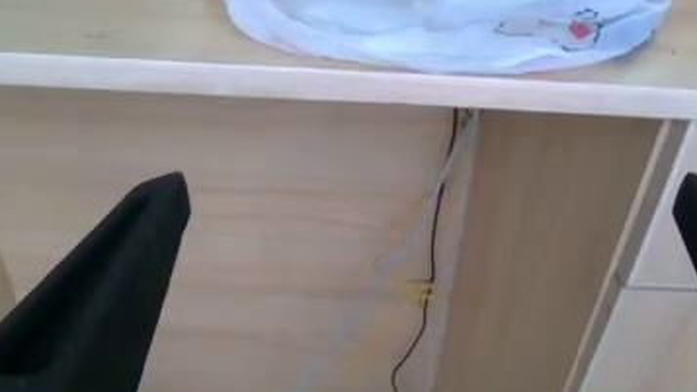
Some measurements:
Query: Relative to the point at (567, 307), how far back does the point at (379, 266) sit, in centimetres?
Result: 49 cm
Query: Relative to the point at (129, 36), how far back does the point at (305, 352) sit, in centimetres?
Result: 76 cm
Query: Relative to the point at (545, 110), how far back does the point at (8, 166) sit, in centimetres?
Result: 56 cm
